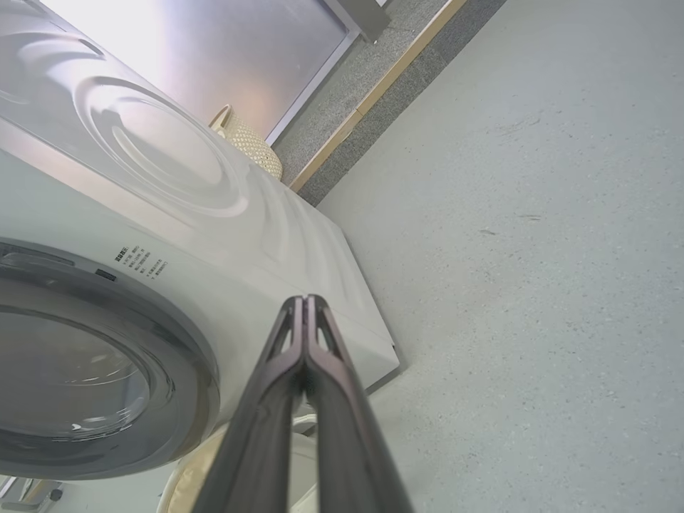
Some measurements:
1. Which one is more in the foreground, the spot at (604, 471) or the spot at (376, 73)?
Looks like the spot at (604, 471).
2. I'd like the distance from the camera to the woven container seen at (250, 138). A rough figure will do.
Roughly 1037 mm.
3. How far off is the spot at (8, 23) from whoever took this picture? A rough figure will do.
Estimated at 378 mm.
